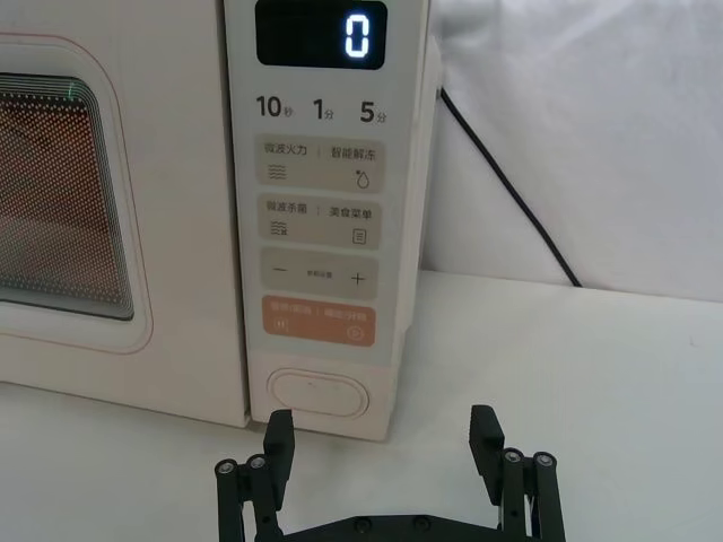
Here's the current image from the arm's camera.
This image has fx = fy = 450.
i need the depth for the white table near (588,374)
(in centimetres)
about 33.8 cm
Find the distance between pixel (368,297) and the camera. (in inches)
about 8.4 in
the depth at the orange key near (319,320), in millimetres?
about 222 mm
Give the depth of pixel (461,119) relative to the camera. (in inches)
about 17.2 in
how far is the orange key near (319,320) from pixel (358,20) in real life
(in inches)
about 5.2 in
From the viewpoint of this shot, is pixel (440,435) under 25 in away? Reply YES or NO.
YES
